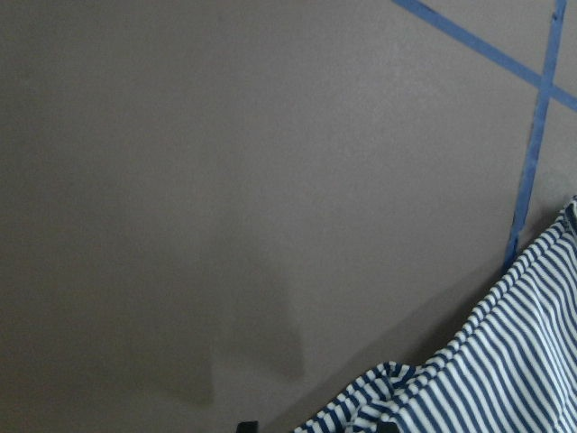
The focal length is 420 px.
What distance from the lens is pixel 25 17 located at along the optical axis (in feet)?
0.58

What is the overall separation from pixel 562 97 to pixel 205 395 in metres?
0.28

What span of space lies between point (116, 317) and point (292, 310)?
0.08 metres

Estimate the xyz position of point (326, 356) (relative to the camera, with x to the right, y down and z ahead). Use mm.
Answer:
(18, 66, 201)

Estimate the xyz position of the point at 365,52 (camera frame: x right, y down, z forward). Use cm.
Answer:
(4.2, -9.2, 23.1)

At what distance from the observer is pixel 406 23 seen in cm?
24.3

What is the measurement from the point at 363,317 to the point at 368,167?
0.08 m

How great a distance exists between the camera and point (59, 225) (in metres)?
0.17

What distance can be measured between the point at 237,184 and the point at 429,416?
0.14 m

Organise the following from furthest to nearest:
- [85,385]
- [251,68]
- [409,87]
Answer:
[409,87], [251,68], [85,385]

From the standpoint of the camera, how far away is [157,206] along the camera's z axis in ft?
0.60

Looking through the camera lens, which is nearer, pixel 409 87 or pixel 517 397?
pixel 517 397

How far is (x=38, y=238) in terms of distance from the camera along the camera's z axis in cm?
16.8

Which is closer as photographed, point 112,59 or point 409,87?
point 112,59

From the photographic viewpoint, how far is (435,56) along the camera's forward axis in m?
0.25

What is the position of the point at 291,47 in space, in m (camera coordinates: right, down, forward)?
(0.001, -0.088, 0.216)

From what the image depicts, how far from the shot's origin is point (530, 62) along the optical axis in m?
0.27

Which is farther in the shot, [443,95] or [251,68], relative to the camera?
[443,95]

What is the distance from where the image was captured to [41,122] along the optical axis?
174 millimetres

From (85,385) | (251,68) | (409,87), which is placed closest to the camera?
(85,385)

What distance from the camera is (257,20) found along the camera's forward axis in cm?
21.1

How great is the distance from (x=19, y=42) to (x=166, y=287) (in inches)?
4.74

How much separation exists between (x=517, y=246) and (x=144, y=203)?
0.21m
